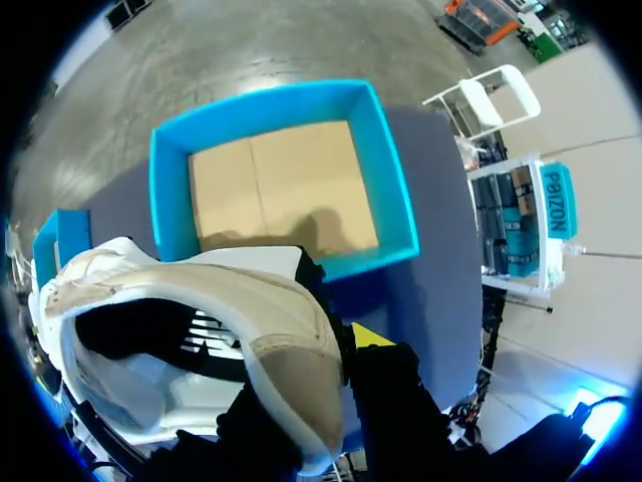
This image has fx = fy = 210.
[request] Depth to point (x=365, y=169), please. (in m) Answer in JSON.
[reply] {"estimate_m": 0.391}
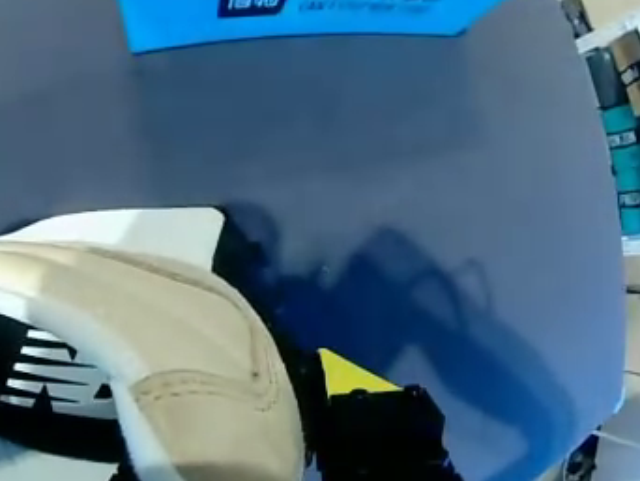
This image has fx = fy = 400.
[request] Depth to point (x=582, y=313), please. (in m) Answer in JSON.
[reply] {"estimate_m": 0.488}
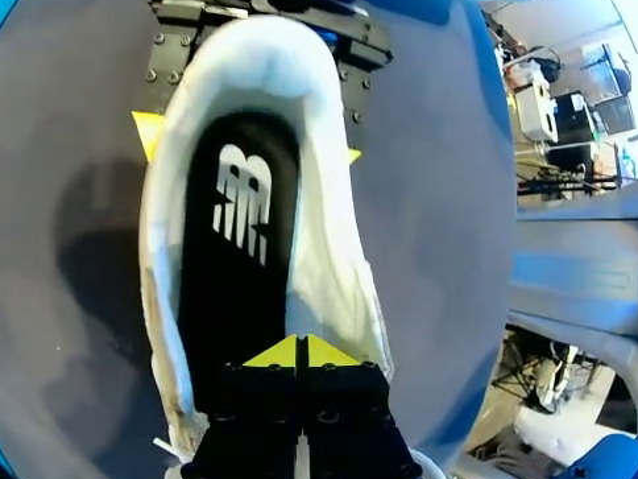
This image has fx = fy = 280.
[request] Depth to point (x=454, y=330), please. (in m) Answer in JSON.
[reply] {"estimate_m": 0.254}
